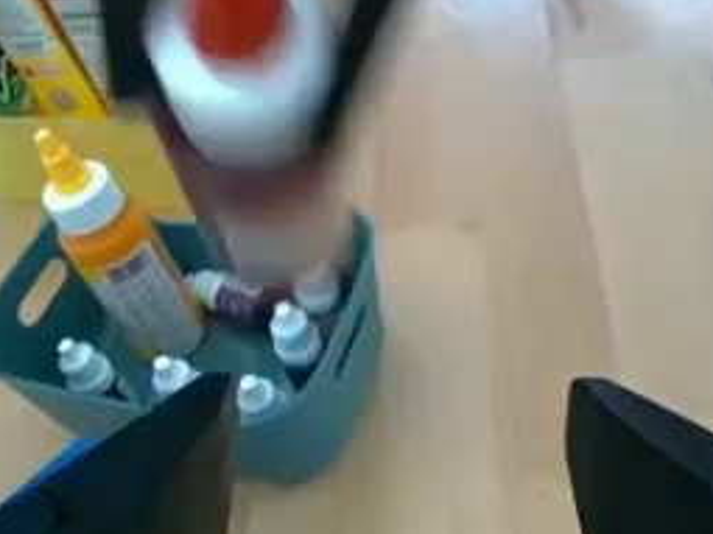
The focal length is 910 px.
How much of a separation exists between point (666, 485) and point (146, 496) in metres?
0.046

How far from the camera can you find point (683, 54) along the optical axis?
17.75 inches

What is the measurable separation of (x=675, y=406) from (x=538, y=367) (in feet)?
0.169

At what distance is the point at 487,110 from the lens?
0.459 metres

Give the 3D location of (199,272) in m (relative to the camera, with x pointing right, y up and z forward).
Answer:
(-0.071, -0.003, 0.406)

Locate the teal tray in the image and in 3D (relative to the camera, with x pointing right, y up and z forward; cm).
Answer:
(322, 376), at (-1.2, -3.8, 31.3)

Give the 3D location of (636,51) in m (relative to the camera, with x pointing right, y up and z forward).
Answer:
(0.140, 0.108, 0.460)

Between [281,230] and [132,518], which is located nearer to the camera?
[132,518]

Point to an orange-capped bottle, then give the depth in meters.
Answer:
(107, 250), 0.343 meters

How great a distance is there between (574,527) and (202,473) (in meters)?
0.248

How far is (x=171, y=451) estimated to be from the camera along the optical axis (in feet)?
0.268

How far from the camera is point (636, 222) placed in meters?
0.388

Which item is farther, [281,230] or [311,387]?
[311,387]

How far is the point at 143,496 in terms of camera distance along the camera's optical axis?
0.072m

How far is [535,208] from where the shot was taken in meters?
0.407

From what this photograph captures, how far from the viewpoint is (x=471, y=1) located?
0.528 metres

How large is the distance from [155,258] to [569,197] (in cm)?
18.3

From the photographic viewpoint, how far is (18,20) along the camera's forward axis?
1.479 ft
